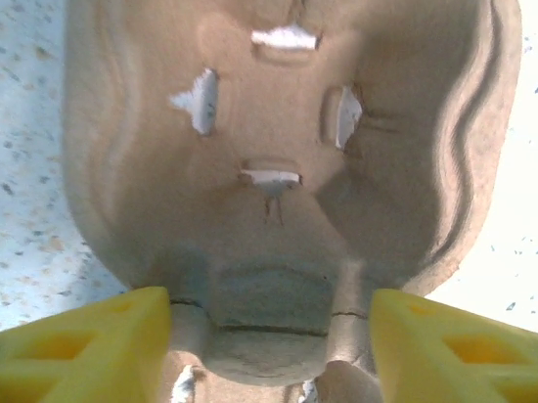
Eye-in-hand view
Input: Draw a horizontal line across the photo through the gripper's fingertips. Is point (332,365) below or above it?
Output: below
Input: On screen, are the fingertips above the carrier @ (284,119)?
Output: no
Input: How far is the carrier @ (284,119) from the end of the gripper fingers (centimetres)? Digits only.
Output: 6.1
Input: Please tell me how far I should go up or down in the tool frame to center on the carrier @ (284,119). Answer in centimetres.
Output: 2.9 up
